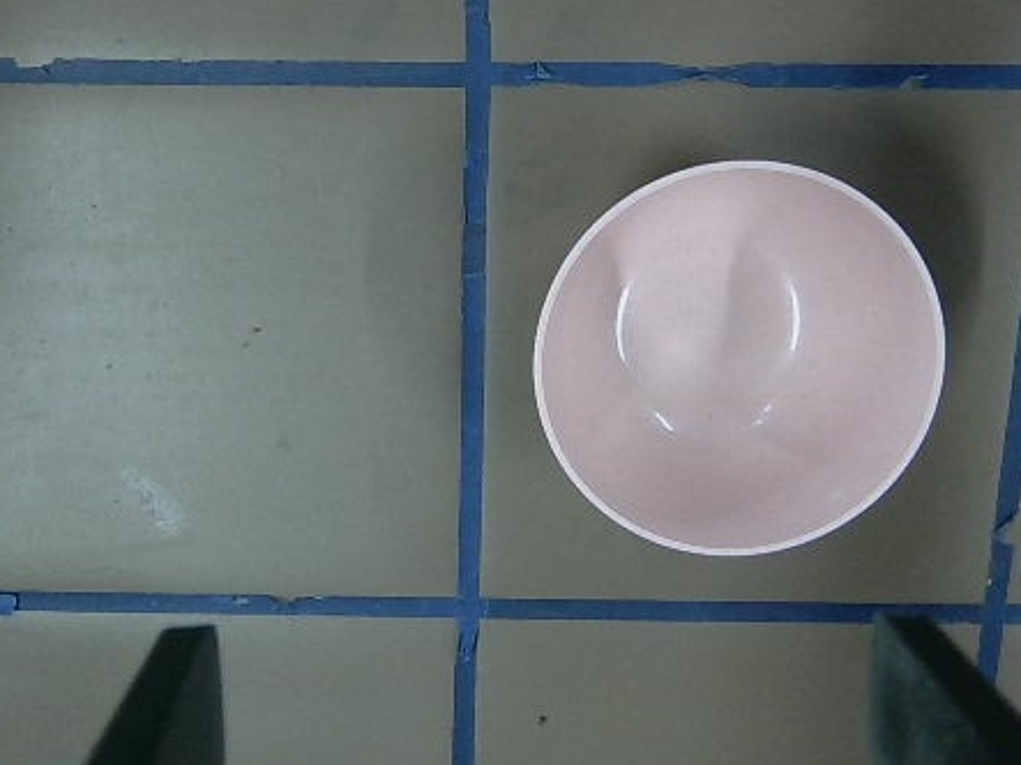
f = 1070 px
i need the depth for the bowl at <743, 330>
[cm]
45.2cm
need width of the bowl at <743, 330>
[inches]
5.9in
